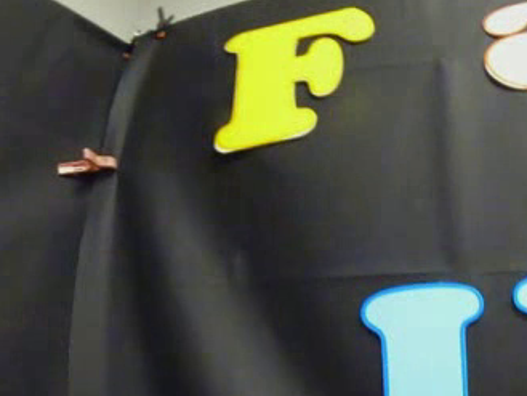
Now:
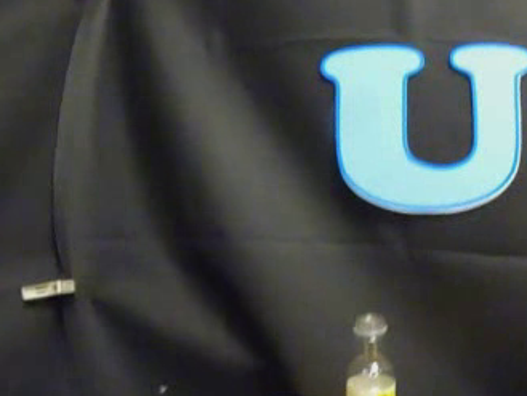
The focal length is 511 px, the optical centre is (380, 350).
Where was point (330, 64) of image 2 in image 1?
[374, 311]
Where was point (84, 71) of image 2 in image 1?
[92, 292]
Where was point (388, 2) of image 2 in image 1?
[433, 214]
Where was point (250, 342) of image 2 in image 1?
out of view
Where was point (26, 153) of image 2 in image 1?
[32, 393]
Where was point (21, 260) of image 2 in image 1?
out of view
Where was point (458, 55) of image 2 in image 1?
[523, 291]
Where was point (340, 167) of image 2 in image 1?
out of view
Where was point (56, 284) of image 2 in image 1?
out of view
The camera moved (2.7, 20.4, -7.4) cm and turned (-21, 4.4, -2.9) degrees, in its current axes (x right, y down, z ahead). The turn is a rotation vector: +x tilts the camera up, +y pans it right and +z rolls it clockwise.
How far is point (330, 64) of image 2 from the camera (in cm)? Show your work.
Match in image 1: (374, 311)
Lens distortion: too large to triangulate
Depth ≈ 70.4 cm
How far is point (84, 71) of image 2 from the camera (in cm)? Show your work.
Match in image 1: (92, 292)
Lens distortion: too large to triangulate
Depth ≈ 73.1 cm
